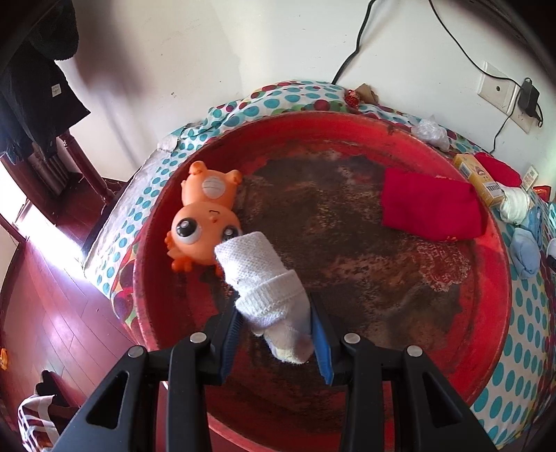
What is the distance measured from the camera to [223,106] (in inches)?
17.01

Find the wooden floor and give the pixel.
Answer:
(52, 295)

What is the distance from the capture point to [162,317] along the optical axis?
11.8cm

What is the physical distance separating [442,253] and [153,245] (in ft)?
0.813

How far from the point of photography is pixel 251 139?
0.730ft

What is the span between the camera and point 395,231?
17.3cm

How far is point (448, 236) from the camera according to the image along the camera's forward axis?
0.144m

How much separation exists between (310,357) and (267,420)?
0.171 feet

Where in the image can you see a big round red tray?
(493, 313)

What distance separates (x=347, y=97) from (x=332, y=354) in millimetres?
388

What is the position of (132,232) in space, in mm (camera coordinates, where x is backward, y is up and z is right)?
(-379, 16, -299)

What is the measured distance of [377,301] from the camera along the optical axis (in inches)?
5.58

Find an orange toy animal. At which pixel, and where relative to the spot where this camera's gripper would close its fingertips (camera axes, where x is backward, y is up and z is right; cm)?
[201,215], offset (-0.5, 5.1, -4.8)

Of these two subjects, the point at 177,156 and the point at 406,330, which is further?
the point at 177,156

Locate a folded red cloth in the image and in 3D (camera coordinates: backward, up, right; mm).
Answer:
(427, 208), at (-155, 28, 137)

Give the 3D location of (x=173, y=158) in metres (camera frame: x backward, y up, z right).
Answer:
(-0.501, 0.221, -0.271)

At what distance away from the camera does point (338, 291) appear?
14.9cm

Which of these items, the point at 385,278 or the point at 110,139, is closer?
the point at 385,278

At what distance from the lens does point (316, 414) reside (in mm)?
102

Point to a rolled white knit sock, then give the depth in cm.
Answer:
[264,278], 10.2 cm

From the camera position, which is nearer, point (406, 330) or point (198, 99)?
point (406, 330)

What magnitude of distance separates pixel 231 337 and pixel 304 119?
0.245 metres
